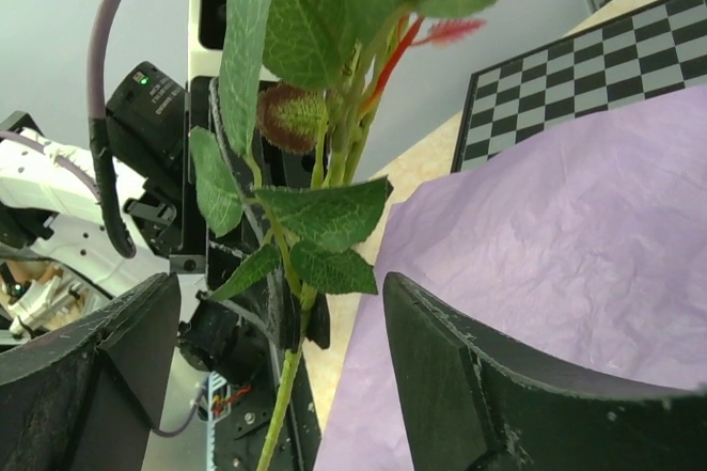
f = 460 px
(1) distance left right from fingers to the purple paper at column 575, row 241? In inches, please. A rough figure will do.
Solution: 12 inches right.
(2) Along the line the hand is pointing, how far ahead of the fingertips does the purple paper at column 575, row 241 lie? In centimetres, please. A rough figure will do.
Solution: 20 centimetres.
